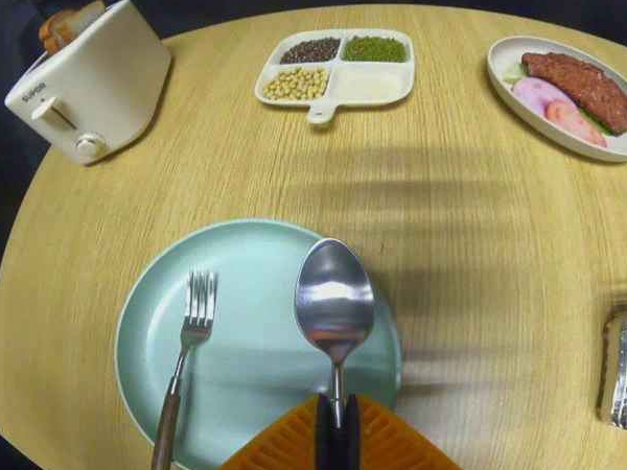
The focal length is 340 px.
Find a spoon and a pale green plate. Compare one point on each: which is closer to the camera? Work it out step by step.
Spoon: pixel (332, 296), depth ≈ 17.3 cm
Pale green plate: pixel (258, 369), depth ≈ 22.0 cm
Compare the depths: 17.3 < 22.0
Closer to the camera: spoon
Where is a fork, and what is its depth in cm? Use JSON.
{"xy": [202, 280], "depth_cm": 24.4}
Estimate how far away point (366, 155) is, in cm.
27.7
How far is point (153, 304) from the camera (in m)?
0.234
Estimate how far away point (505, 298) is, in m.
0.221
